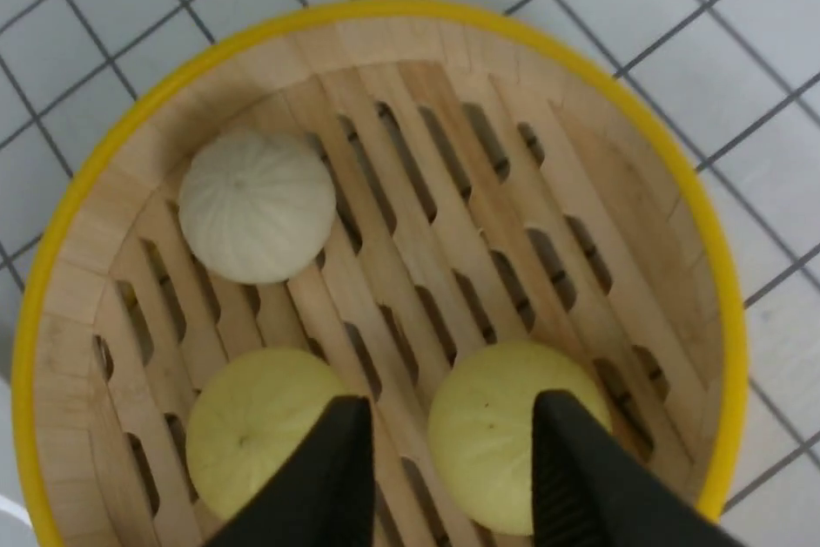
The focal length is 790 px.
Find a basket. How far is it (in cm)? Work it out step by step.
Position in the image: (526, 226)
Endpoints: (32, 273), (733, 273)
Apparent size = 733 − 32 = 701 px
True size ≈ 22.0 cm
Depth = focal length × true size ÷ apparent size = 790 × 22.0 ÷ 701 = 24.8 cm
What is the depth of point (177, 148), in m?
0.28
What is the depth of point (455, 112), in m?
0.28
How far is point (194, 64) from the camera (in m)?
0.26
